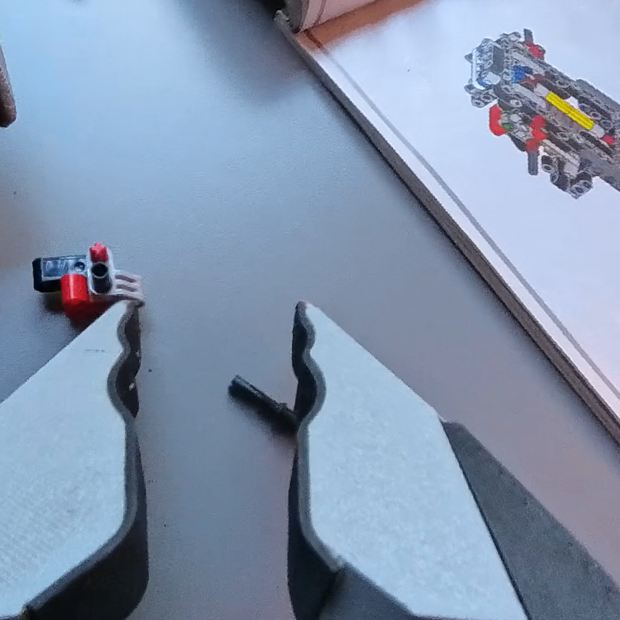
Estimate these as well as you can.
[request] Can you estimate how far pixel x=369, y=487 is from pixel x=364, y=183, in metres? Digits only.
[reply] 0.144
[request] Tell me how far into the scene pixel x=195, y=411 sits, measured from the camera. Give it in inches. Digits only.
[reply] 6.0
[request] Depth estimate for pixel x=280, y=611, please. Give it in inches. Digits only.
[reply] 5.5
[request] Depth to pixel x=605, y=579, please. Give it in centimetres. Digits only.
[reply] 7.2
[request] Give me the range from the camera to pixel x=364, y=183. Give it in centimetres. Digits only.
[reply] 20.6
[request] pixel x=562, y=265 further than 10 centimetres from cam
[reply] Yes.
